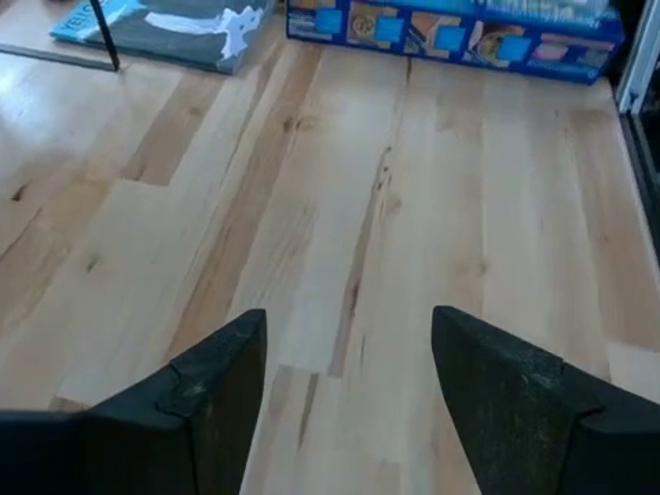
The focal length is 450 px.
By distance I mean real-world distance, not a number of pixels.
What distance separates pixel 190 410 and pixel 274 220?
30.8 cm

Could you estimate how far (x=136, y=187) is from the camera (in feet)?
1.21

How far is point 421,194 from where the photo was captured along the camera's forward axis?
0.39 m

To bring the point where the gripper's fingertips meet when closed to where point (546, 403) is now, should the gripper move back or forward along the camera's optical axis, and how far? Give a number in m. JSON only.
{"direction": "back", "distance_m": 0.045}

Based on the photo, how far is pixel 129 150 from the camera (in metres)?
0.39

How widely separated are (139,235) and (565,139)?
0.41 m

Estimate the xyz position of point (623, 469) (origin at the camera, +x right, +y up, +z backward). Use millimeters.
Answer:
(33, -25, -52)

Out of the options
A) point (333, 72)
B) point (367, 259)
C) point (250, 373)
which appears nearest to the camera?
point (250, 373)

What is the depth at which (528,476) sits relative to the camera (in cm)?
7.0

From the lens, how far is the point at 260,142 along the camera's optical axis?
1.354 ft

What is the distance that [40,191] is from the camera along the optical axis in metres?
0.36

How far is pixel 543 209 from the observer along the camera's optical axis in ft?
1.30

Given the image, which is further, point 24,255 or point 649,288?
point 649,288

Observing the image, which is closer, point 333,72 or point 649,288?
point 649,288

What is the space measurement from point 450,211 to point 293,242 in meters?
0.14

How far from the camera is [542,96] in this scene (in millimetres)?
488

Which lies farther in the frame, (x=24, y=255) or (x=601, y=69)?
(x=601, y=69)

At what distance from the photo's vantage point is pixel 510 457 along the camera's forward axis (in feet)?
0.24

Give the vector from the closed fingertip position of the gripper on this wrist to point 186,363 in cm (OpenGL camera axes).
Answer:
(-2.8, 0.0, 3.6)

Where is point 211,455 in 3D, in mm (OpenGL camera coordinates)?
(-18, -31, -65)

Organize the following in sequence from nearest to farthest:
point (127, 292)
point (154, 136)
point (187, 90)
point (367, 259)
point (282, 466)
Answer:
1. point (282, 466)
2. point (127, 292)
3. point (367, 259)
4. point (154, 136)
5. point (187, 90)

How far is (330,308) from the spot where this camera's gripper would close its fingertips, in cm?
21.4

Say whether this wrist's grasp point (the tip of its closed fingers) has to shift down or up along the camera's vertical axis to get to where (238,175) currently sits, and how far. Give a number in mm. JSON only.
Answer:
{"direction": "up", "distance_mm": 83}

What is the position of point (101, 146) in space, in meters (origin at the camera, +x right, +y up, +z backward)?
(-0.208, 0.092, -0.392)

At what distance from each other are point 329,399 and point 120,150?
11.23 inches

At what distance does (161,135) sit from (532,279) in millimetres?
344

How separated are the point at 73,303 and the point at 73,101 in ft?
0.76
